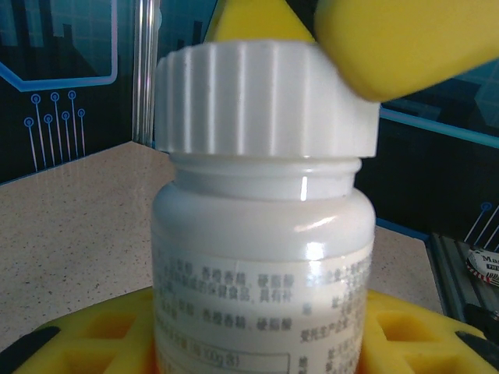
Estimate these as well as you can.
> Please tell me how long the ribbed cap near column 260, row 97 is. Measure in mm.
Roughly 33 millimeters
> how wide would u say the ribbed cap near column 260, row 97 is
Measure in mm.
Roughly 15 millimeters
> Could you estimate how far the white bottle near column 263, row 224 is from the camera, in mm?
Roughly 42 millimeters
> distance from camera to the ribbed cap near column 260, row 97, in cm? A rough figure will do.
Roughly 4 centimeters
